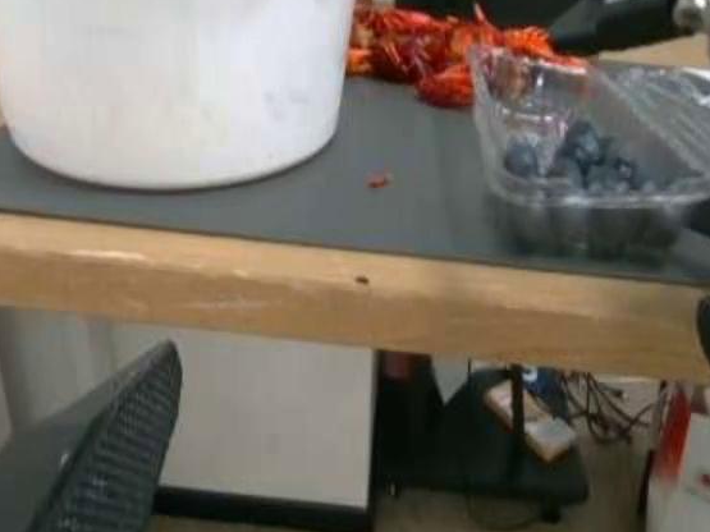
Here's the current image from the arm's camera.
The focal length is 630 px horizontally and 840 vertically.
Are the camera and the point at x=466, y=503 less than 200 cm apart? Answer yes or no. yes
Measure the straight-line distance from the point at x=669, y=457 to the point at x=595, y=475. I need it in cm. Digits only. 26.6
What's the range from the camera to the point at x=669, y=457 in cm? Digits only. 107.2
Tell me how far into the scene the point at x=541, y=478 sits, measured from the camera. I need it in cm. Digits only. 120.9
